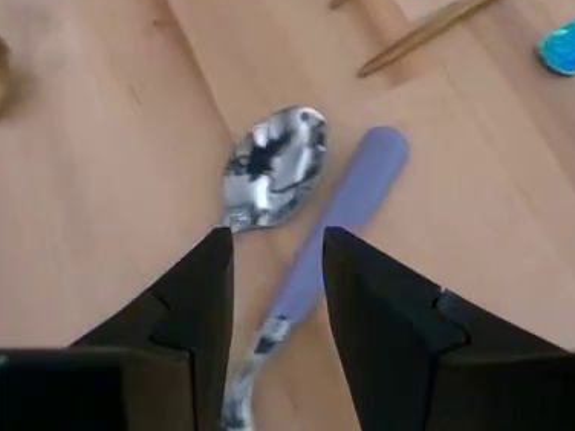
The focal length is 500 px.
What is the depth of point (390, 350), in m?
0.073
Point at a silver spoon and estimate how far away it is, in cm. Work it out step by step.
Position in the image: (274, 164)
Opposite edges: (236, 146), (310, 192)
Apparent size = sqrt((310 - 236)^2 + (192 - 146)^2) = 87 px
Actual size ≈ 3.4 cm
Distance = focal length * actual size / apparent size = 500 * 3.4 / 87 = 19.5 cm
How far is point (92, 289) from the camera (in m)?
0.196
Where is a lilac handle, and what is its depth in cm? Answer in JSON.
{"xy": [346, 202], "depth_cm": 19.2}
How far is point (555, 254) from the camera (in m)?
0.184
